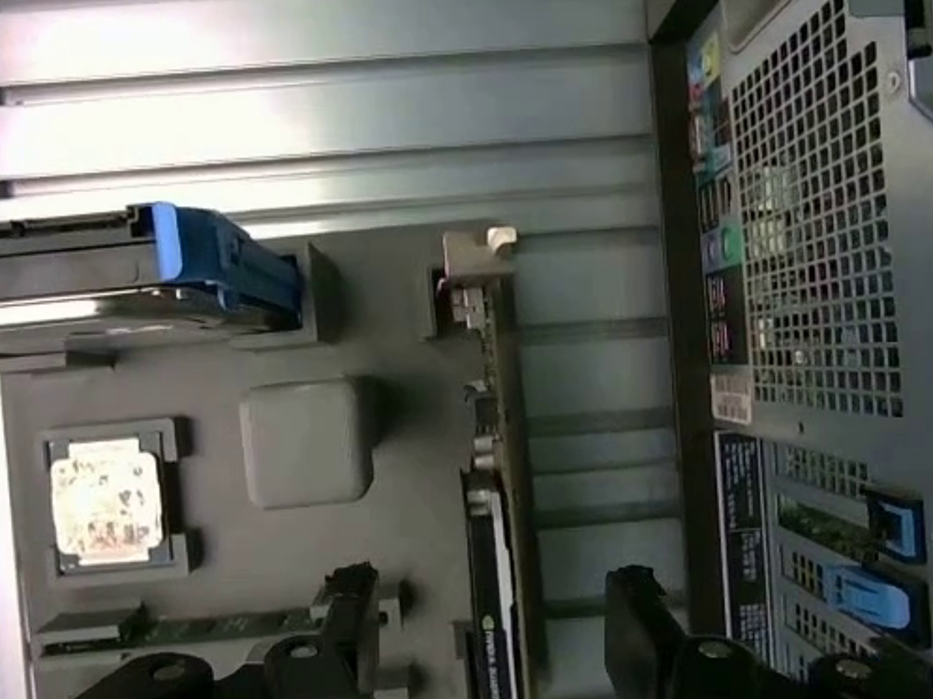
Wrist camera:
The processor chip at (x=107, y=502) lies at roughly 29.5 cm from the camera.
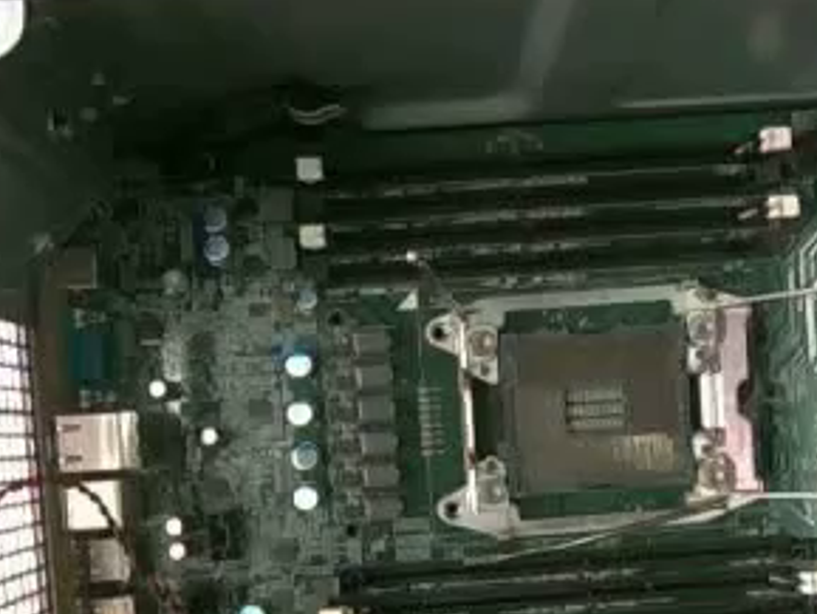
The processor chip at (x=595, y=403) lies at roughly 35.1 cm from the camera.
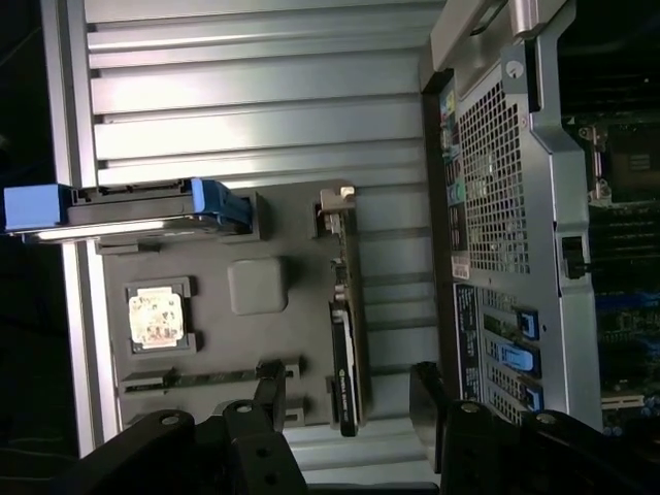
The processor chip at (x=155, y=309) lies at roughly 33.2 cm from the camera.
